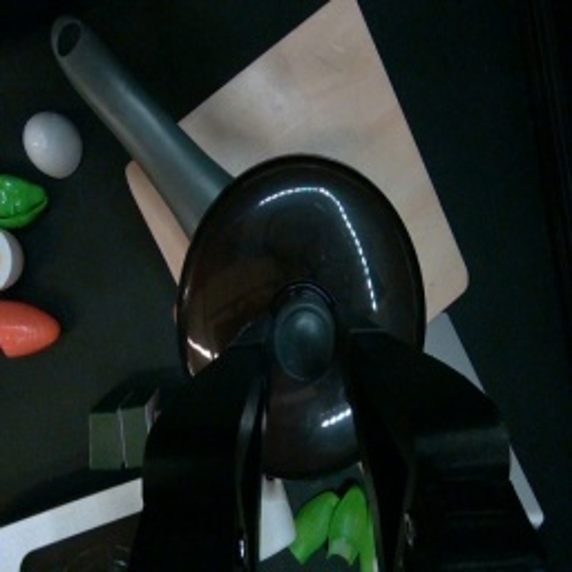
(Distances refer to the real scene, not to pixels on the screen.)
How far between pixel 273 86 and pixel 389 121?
6.6cm

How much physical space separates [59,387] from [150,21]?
250mm

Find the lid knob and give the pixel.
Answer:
(304, 336)

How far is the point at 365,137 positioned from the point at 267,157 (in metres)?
0.055

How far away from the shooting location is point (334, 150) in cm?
19.0

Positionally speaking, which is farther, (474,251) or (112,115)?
(474,251)

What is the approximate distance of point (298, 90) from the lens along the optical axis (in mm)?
185

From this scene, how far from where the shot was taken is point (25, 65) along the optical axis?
291 millimetres

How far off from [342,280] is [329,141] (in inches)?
2.75

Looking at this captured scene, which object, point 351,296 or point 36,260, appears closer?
point 351,296

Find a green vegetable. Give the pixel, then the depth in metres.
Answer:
[329,528], 0.323 metres

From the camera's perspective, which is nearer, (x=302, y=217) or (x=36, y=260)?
(x=302, y=217)

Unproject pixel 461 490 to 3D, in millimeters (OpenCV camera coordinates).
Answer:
(36, 30, 71)

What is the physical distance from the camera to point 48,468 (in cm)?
30.6

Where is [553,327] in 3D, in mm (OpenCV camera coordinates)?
(261, 24, 341)

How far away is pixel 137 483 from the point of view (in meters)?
0.283

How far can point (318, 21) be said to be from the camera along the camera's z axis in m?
0.186

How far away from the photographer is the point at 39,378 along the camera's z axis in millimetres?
302

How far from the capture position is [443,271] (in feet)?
0.688

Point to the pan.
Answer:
(291, 280)
